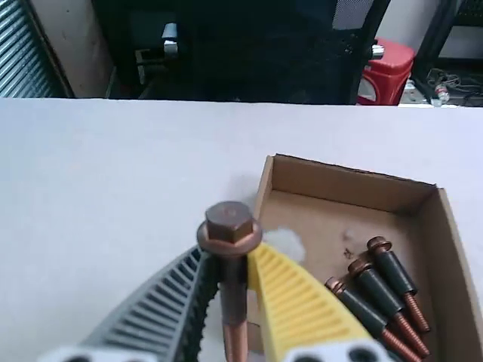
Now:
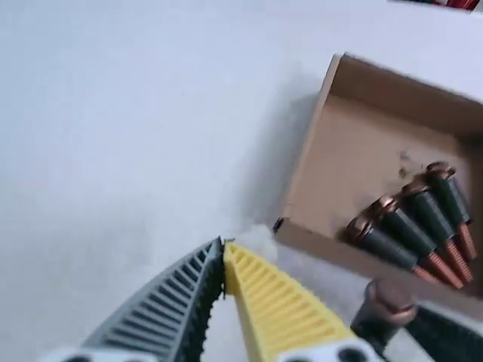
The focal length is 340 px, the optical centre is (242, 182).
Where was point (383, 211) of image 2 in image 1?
[334, 293]
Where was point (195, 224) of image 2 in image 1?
hidden
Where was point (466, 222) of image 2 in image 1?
[410, 293]
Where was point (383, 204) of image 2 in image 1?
[331, 287]
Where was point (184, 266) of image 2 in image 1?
on the gripper
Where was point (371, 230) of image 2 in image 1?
hidden
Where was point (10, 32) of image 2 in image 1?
out of view
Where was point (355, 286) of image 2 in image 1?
out of view
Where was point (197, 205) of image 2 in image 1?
hidden
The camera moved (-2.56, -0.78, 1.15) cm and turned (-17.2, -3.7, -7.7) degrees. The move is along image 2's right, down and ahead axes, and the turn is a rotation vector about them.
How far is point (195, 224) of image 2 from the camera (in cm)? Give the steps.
Match in image 1: hidden, so can't triangulate
Estimated depth ≈ 22.2 cm
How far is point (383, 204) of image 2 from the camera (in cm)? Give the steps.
Match in image 1: (331, 287)
Lens distortion: small
Corrected for the turn = (331, 287) rotated by (17.2, 3.7, 7.7) degrees = (342, 195)
Disparity in x = 342 − 383 = -41 px
Pixels from centre = 342 − 242 = 100 px
Depth = (focal length × move right − pixels from centre × move ahead) ÷ disparity = (340 × (-2.56) − 100 × 1.15) ÷ (-41) = (-870.4 − 115) ÷ (-41) = -985.4 ÷ (-41) = 24.0 cm
